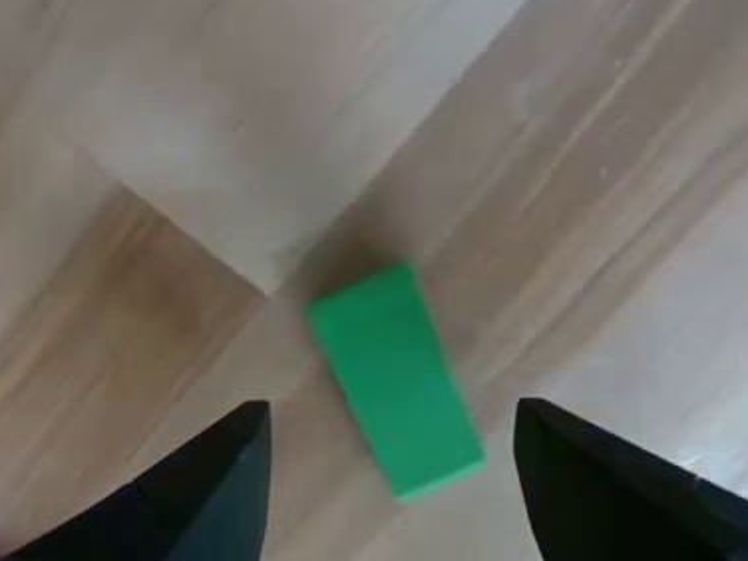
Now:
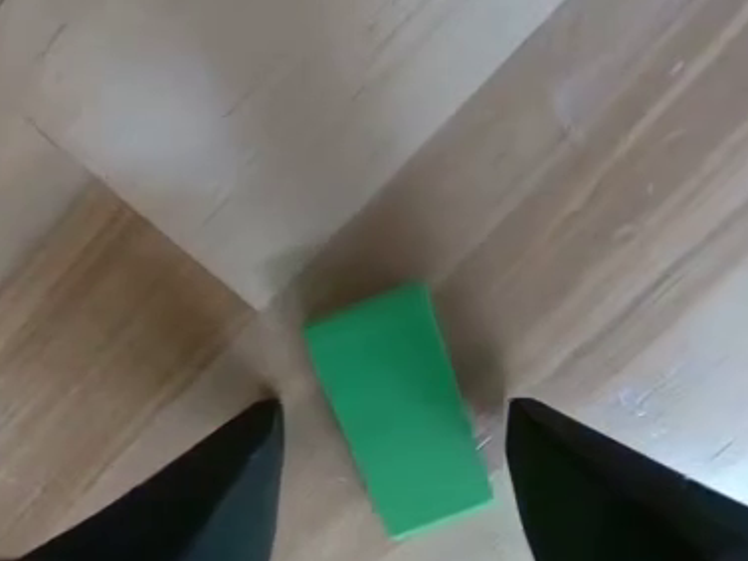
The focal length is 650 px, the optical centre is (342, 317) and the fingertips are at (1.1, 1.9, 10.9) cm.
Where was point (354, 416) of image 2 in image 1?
[357, 387]
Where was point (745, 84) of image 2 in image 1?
[672, 81]
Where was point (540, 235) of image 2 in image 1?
[509, 217]
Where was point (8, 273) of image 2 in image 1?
[53, 272]
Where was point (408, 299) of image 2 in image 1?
[398, 280]
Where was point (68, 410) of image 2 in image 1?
[107, 392]
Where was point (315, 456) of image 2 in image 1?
[322, 424]
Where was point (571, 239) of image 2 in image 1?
[537, 220]
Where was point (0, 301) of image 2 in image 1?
[47, 297]
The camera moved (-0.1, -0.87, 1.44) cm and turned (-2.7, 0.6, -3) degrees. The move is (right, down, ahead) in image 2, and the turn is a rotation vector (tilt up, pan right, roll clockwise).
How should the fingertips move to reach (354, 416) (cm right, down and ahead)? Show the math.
In image 1: (357, 387)
Lens distortion: small
Corrected for the turn = (357, 387) rotated by (2.7, -0.6, 3) degrees = (347, 357)
Shift in y = 357 - 416 = -59 px
Pixels from centre = 357 - 317 = 40 px
Depth = (focal length * move down - pixels from centre * move ahead) / shift = (650 * (-0.87) - 40 * 1.44) / (-59) = (-565.5 - 57.6) / (-59) = -623.1 / (-59) = 10.6 cm
Right of the camera = (x - centre x) * depth / focal length = (354 - 342) * 10.6 / 650 = 0.2 cm
Down from the camera = (y - centre y) * depth / focal length = (416 - 317) * 10.6 / 650 = 1.6 cm
From the fingertips = (right, down, depth) - fingertips = (0.2, 1.6, 10.6) - (1.1, 1.9, 10.9) = (-0.9, -0.3, -0.3) cm
Would closing now pinch that exact spot? yes
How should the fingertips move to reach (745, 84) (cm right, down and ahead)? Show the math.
In image 1: (672, 81)
Lens distortion: small
Corrected for the turn = (672, 81) rotated by (2.7, -0.6, 3) degrees = (682, 65)
Shift in x = 682 - 745 = -63 px
Pixels from centre = 682 - 342 = 340 px
Depth = (focal length * move right - pixels from centre * move ahead) / shift = (650 * (-0.1) - 340 * 1.44) / (-63) = (-65 - 489.6) / (-63) = -554.6 / (-63) = 8.8 cm
Right of the camera = (x - centre x) * depth / focal length = (745 - 342) * 8.8 / 650 = 5.5 cm
Down from the camera = (y - centre y) * depth / focal length = (84 - 317) * 8.8 / 650 = -3.2 cm
From the fingertips = (right, down, depth) - fingertips = (5.5, -3.2, 8.8) - (1.1, 1.9, 10.9) = (4.4, -5.1, -2.1) cm
Would closing now pinch that exact spot? no
